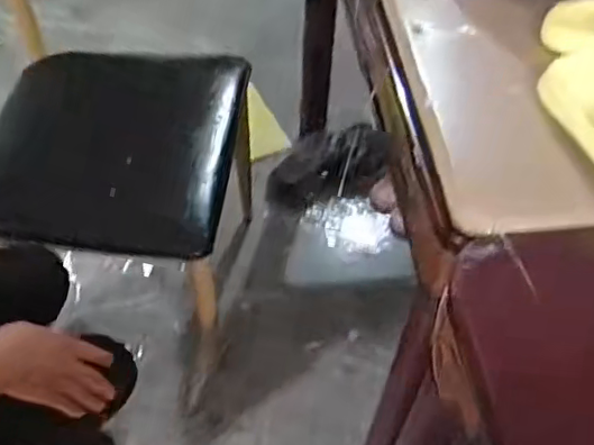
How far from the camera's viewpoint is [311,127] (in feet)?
5.40

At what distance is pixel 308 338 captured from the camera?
137.6cm

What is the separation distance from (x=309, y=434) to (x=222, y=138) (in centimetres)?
57.9

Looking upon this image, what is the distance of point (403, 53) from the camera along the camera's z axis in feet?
2.30

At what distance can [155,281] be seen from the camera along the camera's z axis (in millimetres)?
1411

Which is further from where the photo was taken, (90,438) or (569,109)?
(90,438)

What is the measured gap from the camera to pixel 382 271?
4.756 feet

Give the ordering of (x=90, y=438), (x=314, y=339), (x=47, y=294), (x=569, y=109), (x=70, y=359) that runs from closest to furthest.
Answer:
(x=569, y=109) < (x=70, y=359) < (x=47, y=294) < (x=90, y=438) < (x=314, y=339)

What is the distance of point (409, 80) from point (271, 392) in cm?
80.6

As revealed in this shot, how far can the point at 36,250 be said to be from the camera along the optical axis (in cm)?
101.2

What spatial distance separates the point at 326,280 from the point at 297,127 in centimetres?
48.1

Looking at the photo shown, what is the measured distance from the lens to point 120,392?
2.676 feet

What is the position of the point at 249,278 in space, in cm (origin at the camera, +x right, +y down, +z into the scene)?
(-11.0, 13.1, 147.7)

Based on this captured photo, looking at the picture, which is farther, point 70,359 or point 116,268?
point 116,268

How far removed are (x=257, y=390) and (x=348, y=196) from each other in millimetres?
546

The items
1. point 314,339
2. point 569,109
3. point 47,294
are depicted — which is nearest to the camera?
point 569,109

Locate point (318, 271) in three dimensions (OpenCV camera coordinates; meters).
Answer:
(0.047, 0.116, 1.486)

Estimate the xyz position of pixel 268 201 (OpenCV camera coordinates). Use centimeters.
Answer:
(-7.4, -4.8, 165.6)

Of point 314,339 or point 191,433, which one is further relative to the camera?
point 314,339

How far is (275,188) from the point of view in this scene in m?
1.66

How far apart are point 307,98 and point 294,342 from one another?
621 millimetres

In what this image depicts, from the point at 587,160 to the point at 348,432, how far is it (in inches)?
33.29

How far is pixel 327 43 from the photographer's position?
1.44 m
